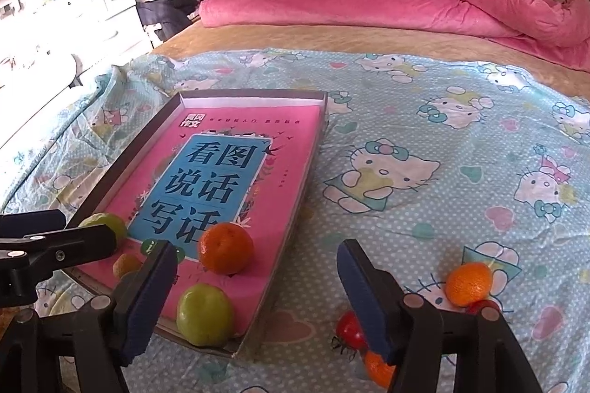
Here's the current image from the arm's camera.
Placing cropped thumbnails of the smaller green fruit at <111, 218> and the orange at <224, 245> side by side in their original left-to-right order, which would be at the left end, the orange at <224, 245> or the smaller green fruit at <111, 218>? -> the smaller green fruit
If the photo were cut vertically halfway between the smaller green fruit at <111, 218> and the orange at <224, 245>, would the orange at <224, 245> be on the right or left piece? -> right
